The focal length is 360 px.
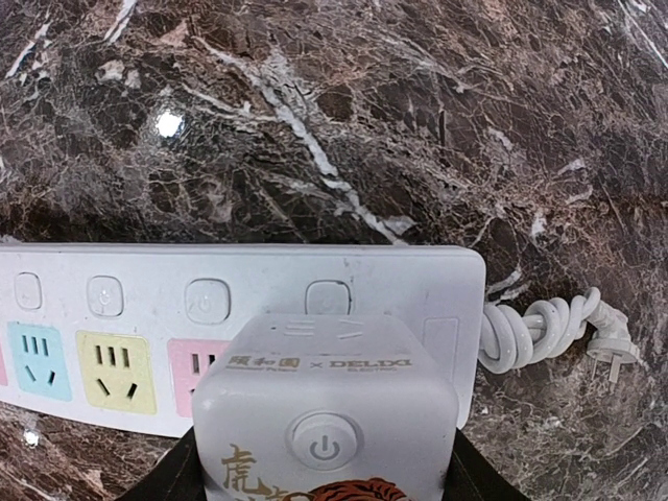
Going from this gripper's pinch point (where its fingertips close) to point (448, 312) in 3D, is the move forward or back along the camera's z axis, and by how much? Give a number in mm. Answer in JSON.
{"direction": "forward", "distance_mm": 31}

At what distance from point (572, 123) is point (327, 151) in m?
0.14

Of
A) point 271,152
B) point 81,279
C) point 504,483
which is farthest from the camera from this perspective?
point 271,152

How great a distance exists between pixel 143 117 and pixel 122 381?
114 mm

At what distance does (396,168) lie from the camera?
151mm

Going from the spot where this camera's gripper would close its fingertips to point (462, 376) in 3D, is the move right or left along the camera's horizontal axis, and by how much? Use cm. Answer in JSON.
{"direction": "right", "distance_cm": 5.4}

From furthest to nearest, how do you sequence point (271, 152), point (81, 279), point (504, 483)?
point (271, 152)
point (81, 279)
point (504, 483)

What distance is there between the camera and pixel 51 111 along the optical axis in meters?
0.14

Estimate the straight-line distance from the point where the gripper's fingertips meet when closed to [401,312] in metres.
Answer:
0.05

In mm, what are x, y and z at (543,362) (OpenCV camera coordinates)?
(120, 61, 164)

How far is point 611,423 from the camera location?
17.4 cm

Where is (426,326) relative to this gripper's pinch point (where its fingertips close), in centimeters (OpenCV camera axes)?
(3.7, -2.5, 3.1)

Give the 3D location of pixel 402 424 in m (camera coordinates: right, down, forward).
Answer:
(0.015, 0.034, 0.063)

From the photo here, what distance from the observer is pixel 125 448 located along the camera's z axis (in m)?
0.15

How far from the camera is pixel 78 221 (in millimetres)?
142

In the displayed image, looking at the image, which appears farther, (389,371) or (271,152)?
(271,152)

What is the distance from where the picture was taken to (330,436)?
62 mm

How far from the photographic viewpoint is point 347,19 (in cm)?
14.4

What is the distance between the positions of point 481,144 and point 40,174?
218 millimetres

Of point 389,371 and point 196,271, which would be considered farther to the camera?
point 196,271

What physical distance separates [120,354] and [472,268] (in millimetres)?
137

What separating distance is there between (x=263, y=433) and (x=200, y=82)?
0.468 ft

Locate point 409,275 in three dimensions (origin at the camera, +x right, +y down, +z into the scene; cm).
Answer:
(3.0, 0.8, 12.3)

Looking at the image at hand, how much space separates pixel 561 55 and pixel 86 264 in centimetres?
25.7

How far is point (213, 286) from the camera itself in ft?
0.39

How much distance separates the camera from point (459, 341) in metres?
0.12

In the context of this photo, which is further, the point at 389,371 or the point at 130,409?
the point at 130,409
